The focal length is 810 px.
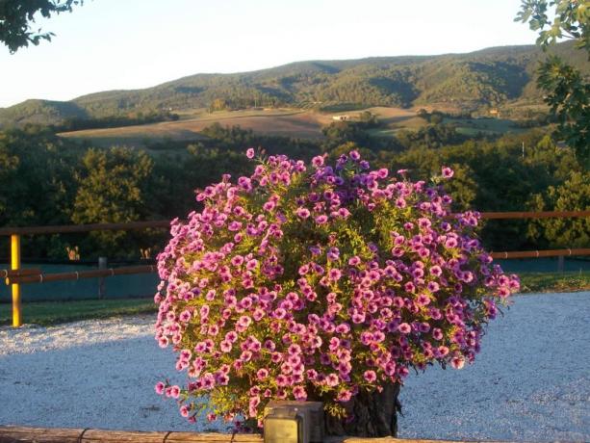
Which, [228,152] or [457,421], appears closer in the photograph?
[457,421]

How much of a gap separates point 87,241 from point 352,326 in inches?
1050

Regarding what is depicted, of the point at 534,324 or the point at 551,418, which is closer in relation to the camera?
the point at 551,418

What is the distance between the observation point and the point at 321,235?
370cm

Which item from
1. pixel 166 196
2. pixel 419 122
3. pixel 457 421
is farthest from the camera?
pixel 419 122

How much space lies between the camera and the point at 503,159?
129 ft

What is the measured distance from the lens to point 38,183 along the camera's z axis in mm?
32812

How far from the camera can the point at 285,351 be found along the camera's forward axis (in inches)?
136

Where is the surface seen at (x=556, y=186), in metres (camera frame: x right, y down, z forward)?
(12.21, -1.64, 37.69)

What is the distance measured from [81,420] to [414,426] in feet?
7.21

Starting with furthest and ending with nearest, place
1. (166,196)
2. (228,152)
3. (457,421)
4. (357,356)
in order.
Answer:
(228,152) > (166,196) > (457,421) > (357,356)

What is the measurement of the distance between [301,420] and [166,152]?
48.5 metres

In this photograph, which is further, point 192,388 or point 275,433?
point 192,388

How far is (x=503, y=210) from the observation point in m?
36.4

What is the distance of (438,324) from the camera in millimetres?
3678

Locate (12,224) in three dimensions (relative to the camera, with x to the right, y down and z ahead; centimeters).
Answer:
(-1063, 13, 3034)

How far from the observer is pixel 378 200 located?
3.91 metres

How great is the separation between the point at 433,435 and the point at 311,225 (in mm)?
1972

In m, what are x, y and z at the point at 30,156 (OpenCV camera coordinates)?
(-11.74, -2.88, 35.84)

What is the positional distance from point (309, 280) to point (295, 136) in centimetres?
6117

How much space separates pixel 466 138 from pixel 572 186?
24.4 metres

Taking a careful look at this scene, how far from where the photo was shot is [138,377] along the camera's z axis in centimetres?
646

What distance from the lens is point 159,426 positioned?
206 inches
